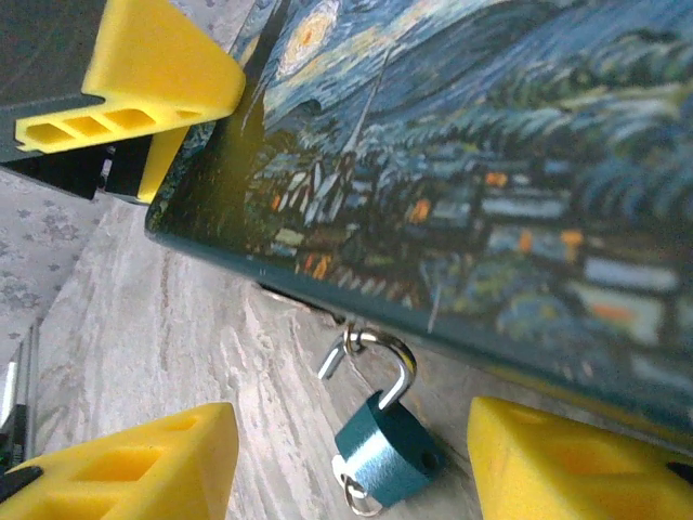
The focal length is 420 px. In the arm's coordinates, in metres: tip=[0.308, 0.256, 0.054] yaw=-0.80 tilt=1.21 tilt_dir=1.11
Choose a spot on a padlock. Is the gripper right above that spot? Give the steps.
Padlock: at (393, 457)
Where the gripper would land: (421, 441)
Offset right in the image ~ -0.006 m
Offset up in the image ~ -0.004 m
Image right, in the arm's axes = (cos(yaw), sin(yaw)) = (cos(-0.80), sin(-0.80)) = (0.697, -0.717)
Image up, in the arm's axes = (-sin(yaw), cos(yaw)) = (0.717, 0.697)
Move = offset right * image right + offset up * image up = -0.006 * (0.697, -0.717) + (-0.004) * (0.717, 0.697) = (-0.007, 0.002) m
Goal = tip + move = (0.308, 0.256) + (-0.007, 0.002) = (0.301, 0.258) m
Distance to move = sqrt((-0.007)**2 + 0.002**2) = 0.007 m
Lined up (within 0.02 m)? 0.007 < 0.02, so yes
